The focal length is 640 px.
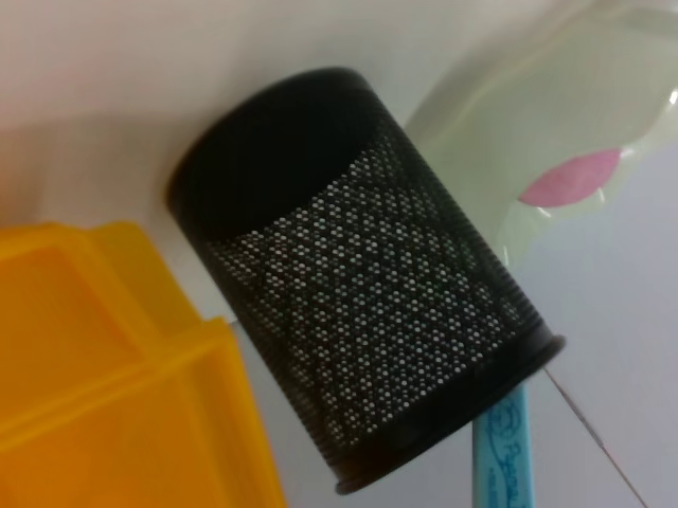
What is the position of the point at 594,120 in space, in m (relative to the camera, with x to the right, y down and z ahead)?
(0.094, -0.051, 0.243)

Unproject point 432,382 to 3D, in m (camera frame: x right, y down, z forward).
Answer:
(0.022, 0.032, 0.159)

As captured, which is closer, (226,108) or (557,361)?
(226,108)

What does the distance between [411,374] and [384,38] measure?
10.2cm

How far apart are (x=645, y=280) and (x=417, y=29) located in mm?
450

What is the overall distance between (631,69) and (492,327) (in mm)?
143

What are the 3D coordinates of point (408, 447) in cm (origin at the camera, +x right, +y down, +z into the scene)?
(1.5, 4.6, 15.6)

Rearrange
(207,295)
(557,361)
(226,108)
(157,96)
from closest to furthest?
(157,96), (226,108), (207,295), (557,361)

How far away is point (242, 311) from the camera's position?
0.187 m

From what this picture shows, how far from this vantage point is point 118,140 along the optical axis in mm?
160

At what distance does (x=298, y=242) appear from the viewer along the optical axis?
174 millimetres

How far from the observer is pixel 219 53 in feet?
0.504

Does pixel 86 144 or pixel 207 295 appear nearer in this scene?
pixel 86 144

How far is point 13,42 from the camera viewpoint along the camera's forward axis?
0.378 feet

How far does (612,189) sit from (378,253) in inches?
12.06

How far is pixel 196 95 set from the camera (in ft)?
0.535

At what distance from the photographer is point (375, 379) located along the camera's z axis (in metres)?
0.164

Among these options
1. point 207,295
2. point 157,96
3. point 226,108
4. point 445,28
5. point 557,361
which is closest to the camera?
point 157,96

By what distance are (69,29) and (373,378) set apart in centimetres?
10.3

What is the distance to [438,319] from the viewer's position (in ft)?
0.539

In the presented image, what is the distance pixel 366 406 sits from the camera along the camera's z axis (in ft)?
0.539

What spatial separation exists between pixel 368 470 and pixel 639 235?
51.9 cm

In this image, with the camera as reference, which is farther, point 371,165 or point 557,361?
point 557,361
